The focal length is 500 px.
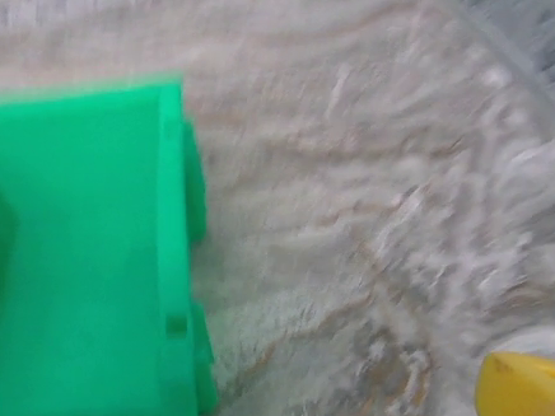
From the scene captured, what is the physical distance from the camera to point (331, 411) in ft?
0.69

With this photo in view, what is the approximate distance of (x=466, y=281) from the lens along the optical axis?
0.25m

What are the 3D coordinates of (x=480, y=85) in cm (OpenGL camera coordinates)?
(13.0, 7.9, -33.1)

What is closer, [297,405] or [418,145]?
[297,405]

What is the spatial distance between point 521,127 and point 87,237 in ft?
0.85

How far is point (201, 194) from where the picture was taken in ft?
0.81

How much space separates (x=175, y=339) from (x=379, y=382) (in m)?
0.11

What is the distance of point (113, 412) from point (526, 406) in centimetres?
17.4

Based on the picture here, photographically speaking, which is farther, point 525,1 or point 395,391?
point 525,1

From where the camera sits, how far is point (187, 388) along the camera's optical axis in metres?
0.14

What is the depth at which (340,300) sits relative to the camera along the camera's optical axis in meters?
0.24

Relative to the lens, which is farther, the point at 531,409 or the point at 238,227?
the point at 238,227

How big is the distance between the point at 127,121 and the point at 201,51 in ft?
0.53

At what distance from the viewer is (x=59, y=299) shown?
0.791 feet

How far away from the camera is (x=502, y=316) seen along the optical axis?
0.772 feet

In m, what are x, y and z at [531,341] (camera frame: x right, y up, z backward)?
(0.109, -0.058, -0.228)

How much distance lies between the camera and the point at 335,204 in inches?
10.92

